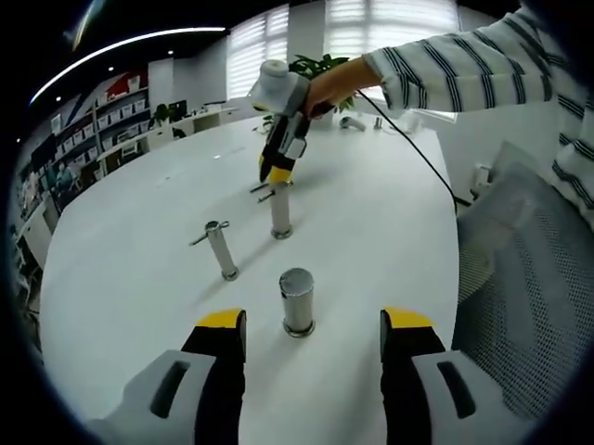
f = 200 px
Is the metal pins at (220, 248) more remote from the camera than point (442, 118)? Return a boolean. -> false
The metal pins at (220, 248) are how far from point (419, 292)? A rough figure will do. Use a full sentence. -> distance from point (419, 292) to the metal pins at (220, 248) is roughly 19 cm
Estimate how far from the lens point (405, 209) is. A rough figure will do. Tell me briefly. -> By my estimate, point (405, 209) is 29 cm from the camera.
